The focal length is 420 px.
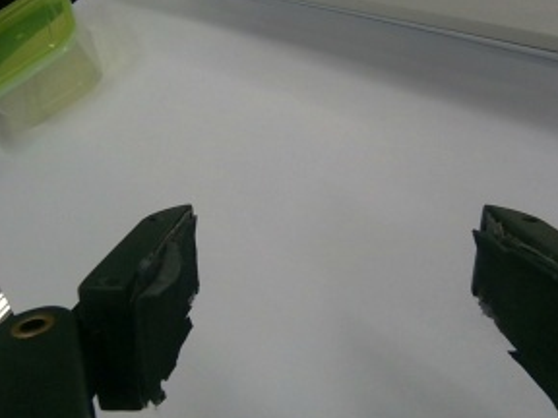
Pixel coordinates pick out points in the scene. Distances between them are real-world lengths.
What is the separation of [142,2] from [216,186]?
28.1 cm

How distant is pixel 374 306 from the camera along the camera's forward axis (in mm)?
190

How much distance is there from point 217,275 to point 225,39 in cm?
21.1

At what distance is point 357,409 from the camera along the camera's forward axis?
0.171 metres

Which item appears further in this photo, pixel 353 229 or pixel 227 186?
pixel 227 186

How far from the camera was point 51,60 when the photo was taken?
0.346 metres

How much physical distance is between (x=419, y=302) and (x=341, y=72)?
0.164 m

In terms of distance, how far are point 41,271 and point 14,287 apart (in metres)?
0.021

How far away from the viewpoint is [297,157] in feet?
0.833

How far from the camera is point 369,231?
21.1 cm

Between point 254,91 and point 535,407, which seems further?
point 254,91

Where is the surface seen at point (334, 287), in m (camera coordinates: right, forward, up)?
(0.027, 0.202, -0.038)

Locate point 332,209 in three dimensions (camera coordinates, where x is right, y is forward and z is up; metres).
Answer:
(0.029, 0.225, -0.001)

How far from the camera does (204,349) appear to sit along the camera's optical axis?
0.211 m

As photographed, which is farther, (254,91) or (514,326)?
(254,91)

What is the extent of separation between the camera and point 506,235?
85 millimetres

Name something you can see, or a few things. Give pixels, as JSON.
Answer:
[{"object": "green-lidded box", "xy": [30, 51]}]

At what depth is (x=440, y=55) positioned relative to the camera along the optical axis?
0.253 metres
